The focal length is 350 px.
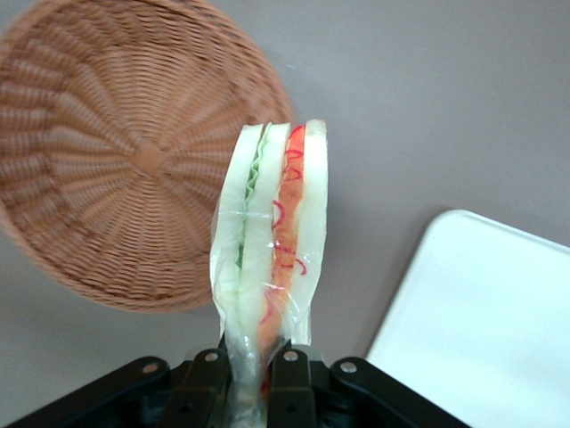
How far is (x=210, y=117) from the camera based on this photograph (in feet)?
1.09

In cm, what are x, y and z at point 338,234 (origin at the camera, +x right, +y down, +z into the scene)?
(5.6, 1.8, 37.6)

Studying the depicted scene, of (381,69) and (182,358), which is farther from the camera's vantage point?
(182,358)

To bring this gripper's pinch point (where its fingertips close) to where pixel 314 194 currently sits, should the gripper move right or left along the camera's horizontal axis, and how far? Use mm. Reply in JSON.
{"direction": "right", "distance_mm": 25}

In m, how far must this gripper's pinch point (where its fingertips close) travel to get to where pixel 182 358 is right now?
0.30

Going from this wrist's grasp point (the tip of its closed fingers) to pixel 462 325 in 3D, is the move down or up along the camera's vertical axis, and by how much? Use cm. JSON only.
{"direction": "down", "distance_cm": 7.1}

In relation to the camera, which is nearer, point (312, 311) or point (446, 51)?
point (446, 51)

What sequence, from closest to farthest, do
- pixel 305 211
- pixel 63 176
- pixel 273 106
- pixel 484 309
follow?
pixel 305 211 < pixel 273 106 < pixel 63 176 < pixel 484 309

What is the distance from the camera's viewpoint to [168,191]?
1.156 feet

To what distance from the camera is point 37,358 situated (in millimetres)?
420

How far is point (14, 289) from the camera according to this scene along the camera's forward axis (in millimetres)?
399

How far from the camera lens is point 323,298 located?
394 millimetres

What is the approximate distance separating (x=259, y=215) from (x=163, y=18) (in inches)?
9.27

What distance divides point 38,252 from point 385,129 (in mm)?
362

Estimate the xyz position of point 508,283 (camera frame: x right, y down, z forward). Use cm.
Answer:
(24.7, 7.3, 38.3)

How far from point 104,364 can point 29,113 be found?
29.4 cm

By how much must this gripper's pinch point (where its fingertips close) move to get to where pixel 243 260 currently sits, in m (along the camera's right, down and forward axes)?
(-0.006, -0.035, -0.020)

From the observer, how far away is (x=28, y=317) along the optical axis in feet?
1.34

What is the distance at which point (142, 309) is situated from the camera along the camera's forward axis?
1.116 ft

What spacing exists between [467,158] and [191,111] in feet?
0.93

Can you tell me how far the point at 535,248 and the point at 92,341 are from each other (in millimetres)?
520

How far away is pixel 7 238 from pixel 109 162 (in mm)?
158

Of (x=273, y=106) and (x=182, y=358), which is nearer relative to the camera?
(x=273, y=106)

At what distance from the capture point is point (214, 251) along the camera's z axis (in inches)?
5.87

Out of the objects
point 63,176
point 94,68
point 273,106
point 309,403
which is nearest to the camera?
point 309,403

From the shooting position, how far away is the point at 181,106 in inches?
13.05

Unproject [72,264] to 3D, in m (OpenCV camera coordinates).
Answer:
(-0.216, 0.046, 0.345)
